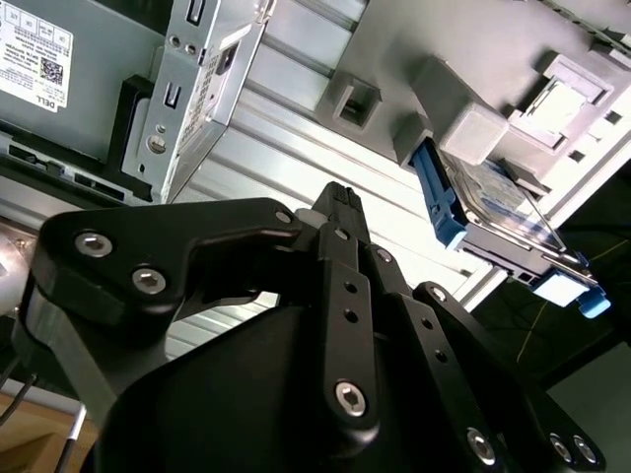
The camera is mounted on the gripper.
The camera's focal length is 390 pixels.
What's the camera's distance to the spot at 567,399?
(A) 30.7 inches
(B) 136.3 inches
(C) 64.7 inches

C

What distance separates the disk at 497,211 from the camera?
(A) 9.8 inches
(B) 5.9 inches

A

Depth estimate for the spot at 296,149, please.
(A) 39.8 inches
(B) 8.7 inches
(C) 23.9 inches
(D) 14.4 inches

D

